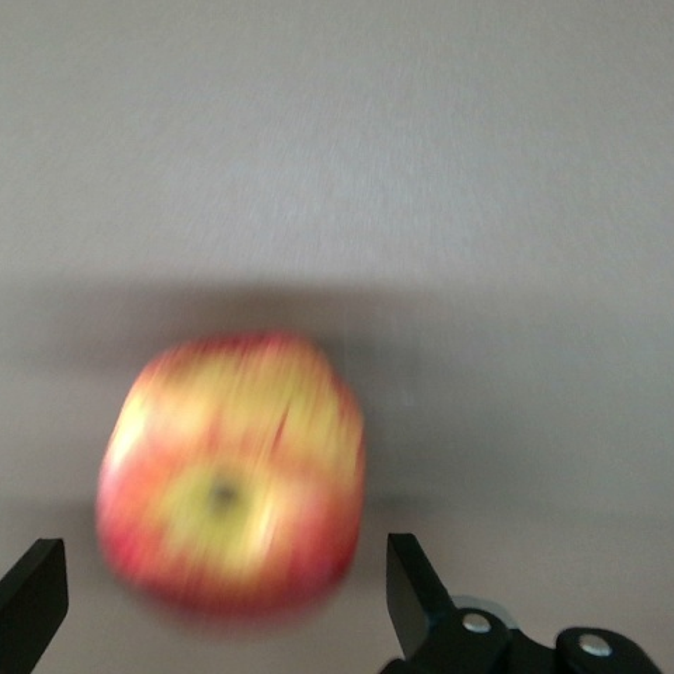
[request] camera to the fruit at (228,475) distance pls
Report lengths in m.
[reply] Looks like 0.122 meters.
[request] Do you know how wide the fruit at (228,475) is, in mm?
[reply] Something like 63 millimeters.
